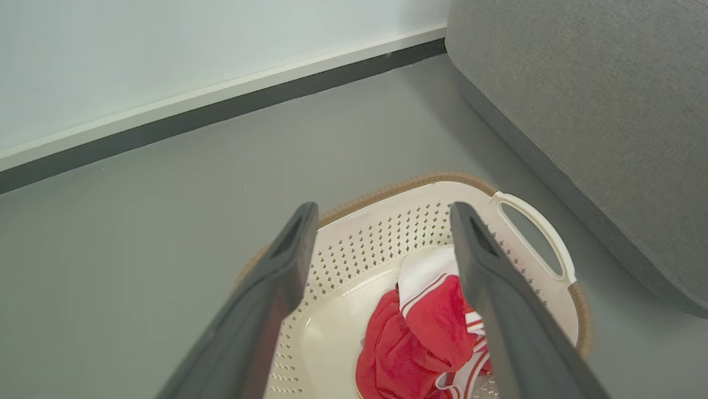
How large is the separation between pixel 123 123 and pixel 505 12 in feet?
1.870

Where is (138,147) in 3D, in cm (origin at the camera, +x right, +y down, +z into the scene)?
(-35.7, -8.8, 57.3)

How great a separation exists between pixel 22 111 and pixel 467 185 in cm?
59.0

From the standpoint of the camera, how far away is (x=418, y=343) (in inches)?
13.97

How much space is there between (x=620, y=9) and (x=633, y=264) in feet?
0.975

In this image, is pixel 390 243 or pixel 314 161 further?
pixel 314 161

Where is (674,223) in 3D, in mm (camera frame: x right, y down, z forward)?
(329, 24, 303)

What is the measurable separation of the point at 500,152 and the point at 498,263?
532 mm

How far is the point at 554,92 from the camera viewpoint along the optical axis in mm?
375

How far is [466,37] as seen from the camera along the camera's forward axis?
0.472 m

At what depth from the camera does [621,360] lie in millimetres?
386

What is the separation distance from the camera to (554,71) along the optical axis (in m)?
0.364

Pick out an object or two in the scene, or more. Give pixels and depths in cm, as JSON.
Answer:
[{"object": "garment", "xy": [415, 344], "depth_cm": 35.6}, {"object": "basket", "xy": [423, 181], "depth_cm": 36.1}]

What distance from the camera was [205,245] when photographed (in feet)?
1.592

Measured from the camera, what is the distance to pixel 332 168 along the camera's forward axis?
0.555 meters

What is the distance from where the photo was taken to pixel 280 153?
1.870ft

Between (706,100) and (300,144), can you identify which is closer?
(706,100)

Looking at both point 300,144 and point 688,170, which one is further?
point 300,144
